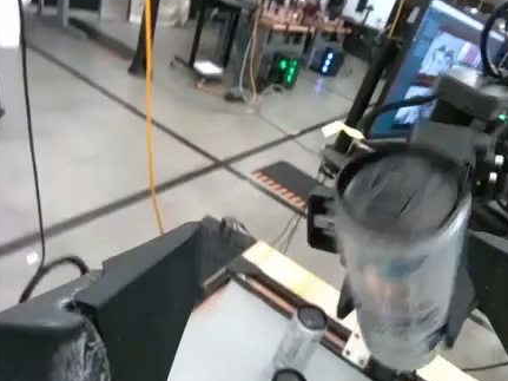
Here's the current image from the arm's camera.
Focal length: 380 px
### Compute the distance between the fingertips and the held can. Round it.
My estimate: 5 cm.

